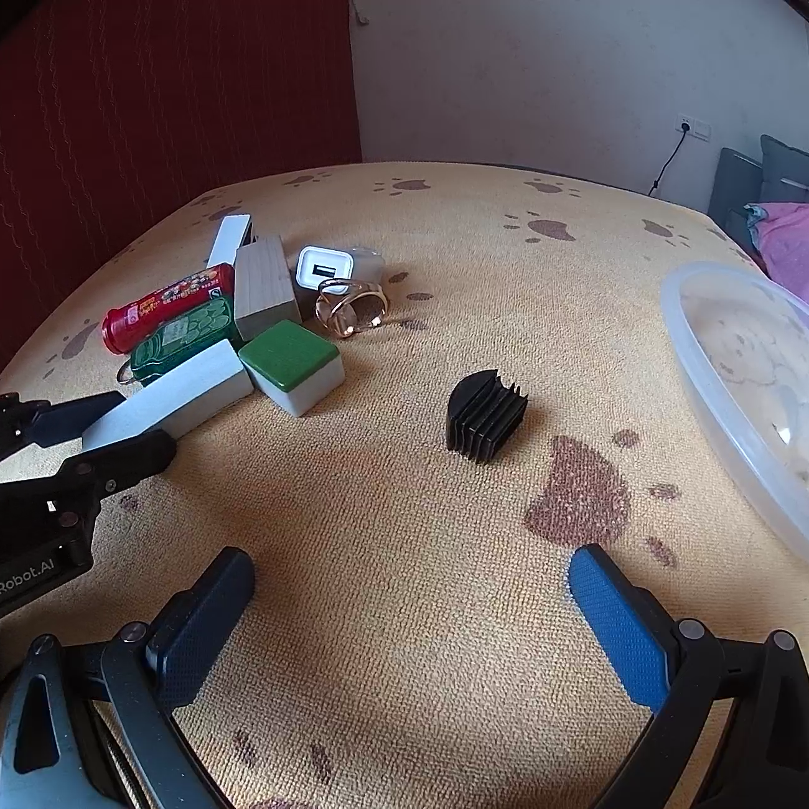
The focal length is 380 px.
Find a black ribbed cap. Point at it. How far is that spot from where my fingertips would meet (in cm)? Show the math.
Where the fingertips would meet: pixel (416, 544), depth ≈ 12.9 cm
Black ribbed cap: pixel (485, 416), depth ≈ 12.3 cm
Ahead = object depth − fingertip depth = 12.3 − 12.9 = -0.6 cm
Right of the fingertips ≈ 2.2 cm
Down from the fingertips ≈ -4.4 cm
Total distance = √(ahead² + right² + down²) = √((-0.6)² + 2.2² + (-4.4)²) = 5.0 cm
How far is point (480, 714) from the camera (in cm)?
8.4
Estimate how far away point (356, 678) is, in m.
0.092
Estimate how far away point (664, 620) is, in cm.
6.6
